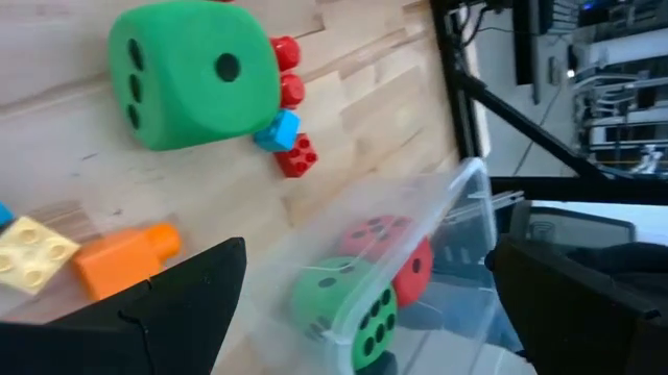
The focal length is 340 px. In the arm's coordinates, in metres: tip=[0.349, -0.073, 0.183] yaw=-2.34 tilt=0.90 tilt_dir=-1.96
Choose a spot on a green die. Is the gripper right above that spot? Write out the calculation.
Green die: at (195, 78)
Where the gripper would land: (141, 208)
Gap right in the image ≈ 0.003 m
Gap up in the image ≈ 0.076 m
Image right, in the arm's axes = (cos(yaw), sin(yaw)) = (cos(-2.34), sin(-2.34)) = (-0.696, -0.718)
Image up, in the arm's axes = (-sin(yaw), cos(yaw)) = (0.718, -0.696)
Move = gap right × image right + gap up × image up = 0.003 × (-0.696, -0.718) + 0.076 × (0.718, -0.696) = (0.052, -0.055) m
New position = tip + move = (0.349, -0.073) + (0.052, -0.055) = (0.401, -0.128) m
Length of the move = √(0.052² + (-0.055)²) = 0.076 m
Lined up (within 0.02 m)? 0.076 ≥ 0.02, so no
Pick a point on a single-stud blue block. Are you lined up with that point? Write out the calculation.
Single-stud blue block: at (275, 139)
Where the gripper would land: (141, 208)
Gap right in the image ≈ 0.096 m
Gap up in the image ≈ 0.053 m
Image right, in the arm's axes = (cos(yaw), sin(yaw)) = (cos(-2.34), sin(-2.34)) = (-0.696, -0.718)
Image up, in the arm's axes = (-sin(yaw), cos(yaw)) = (0.718, -0.696)
Move = gap right × image right + gap up × image up = 0.096 × (-0.696, -0.718) + 0.053 × (0.718, -0.696) = (-0.029, -0.106) m
New position = tip + move = (0.349, -0.073) + (-0.029, -0.106) = (0.320, -0.179) m
Length of the move = √((-0.029)² + (-0.106)²) = 0.110 m
Lined up (within 0.02 m)? 0.110 ≥ 0.02, so no
